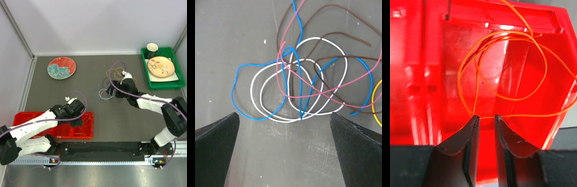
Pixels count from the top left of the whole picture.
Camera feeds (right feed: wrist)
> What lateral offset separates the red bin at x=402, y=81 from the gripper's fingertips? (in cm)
left 9.1 cm
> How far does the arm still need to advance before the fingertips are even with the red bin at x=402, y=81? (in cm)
about 4.0 cm
